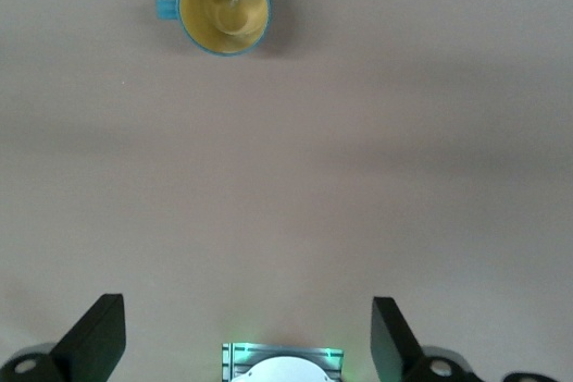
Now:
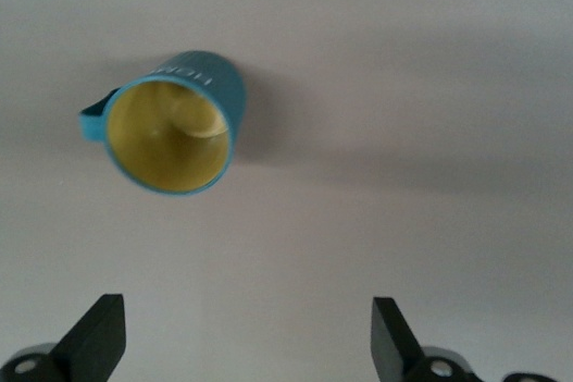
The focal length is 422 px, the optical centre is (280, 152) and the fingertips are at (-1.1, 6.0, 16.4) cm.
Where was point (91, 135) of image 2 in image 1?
[166, 13]
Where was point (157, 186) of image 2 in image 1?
[212, 50]
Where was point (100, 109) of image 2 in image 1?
out of view
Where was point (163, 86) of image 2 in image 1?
out of view
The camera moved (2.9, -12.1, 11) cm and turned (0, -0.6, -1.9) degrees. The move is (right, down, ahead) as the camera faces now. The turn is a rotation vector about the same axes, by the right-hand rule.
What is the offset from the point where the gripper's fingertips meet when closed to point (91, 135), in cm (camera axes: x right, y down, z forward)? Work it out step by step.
In image 1: (166, 13)
Lens distortion: small
With the camera's turn undone = (166, 13) rotated by (0, 0.6, 1.9) degrees = (175, 10)
Parallax in y = 10 − 135 = -125 px
Pixels from centre = 10 − 152 = -142 px
Depth = (focal length × move down − pixels from centre × move ahead) / parallax = (422 × (-12.1) − (-142) × 11) / (-125) = (-5106.2 − (-1562)) / (-125) = -3544.2 / (-125) = 28.4 cm
Right of the camera = (x − centre x) × depth / focal length = (91 − 280) × 28.4 / 422 = -12.7 cm
Down from the camera = (y − centre y) × depth / focal length = (135 − 152) × 28.4 / 422 = -1.1 cm
From the fingertips = (right, down, depth) − fingertips = (-12.7, -1.1, 28.4) − (-1.1, 6.0, 16.4) = (-11.6, -7.1, 12.0) cm
Between the fingers? no
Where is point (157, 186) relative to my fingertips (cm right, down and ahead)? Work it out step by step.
In image 1: (212, 50)
Lens distortion: small
With the camera's turn undone = (212, 50) rotated by (0, 0.6, 1.9) degrees = (220, 48)
Parallax in y = 48 − 186 = -138 px
Pixels from centre = 48 − 152 = -104 px
Depth = (focal length × move down − pixels from centre × move ahead) / parallax = (422 × (-12.1) − (-104) × 11) / (-138) = (-5106.2 − (-1144)) / (-138) = -3962.2 / (-138) = 28.7 cm
Right of the camera = (x − centre x) × depth / focal length = (157 − 280) × 28.7 / 422 = -8.4 cm
Down from the camera = (y − centre y) × depth / focal length = (186 − 152) × 28.7 / 422 = 2.3 cm
From the fingertips = (right, down, depth) − fingertips = (-8.4, 2.3, 28.7) − (-1.1, 6.0, 16.4) = (-7.3, -3.7, 12.3) cm
Between the fingers? no
